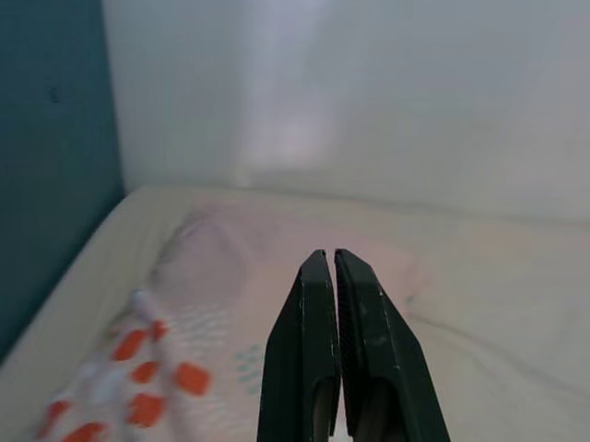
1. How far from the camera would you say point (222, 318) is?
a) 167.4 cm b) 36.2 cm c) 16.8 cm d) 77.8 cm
b
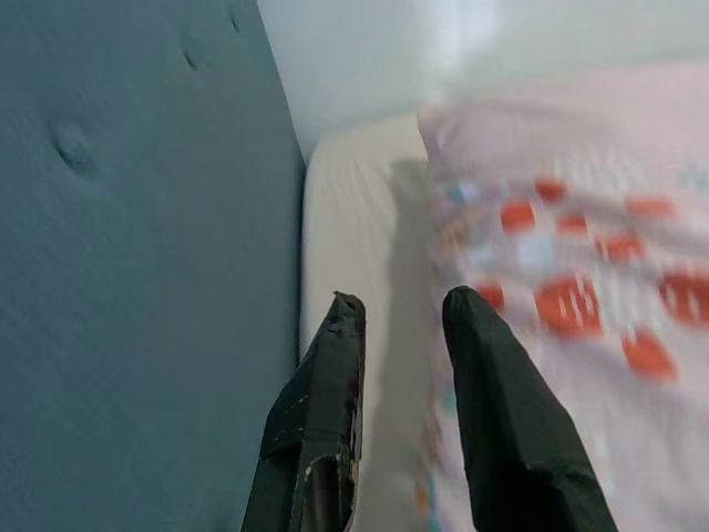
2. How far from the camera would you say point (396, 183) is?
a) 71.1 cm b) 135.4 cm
a
